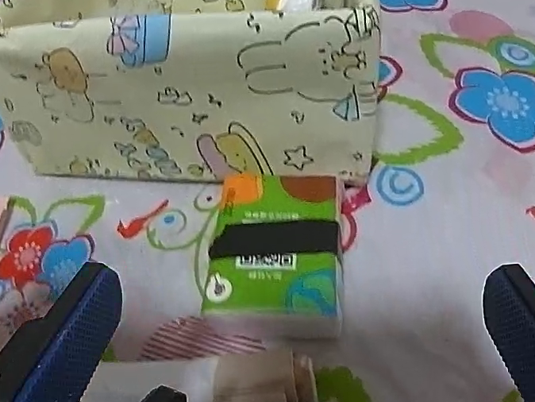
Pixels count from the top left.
**Question:** If claim one is that the green tissue pack is narrower than the pale yellow fabric box located at x=135, y=59 and claim two is that the green tissue pack is wider than the pale yellow fabric box located at x=135, y=59, which is accurate, claim two or claim one?
1. claim two
2. claim one
**Answer:** 2. claim one

**Question:** Is it false that the pale yellow fabric box located at x=135, y=59 is smaller than the green tissue pack in real life?
1. no
2. yes
**Answer:** 2. yes

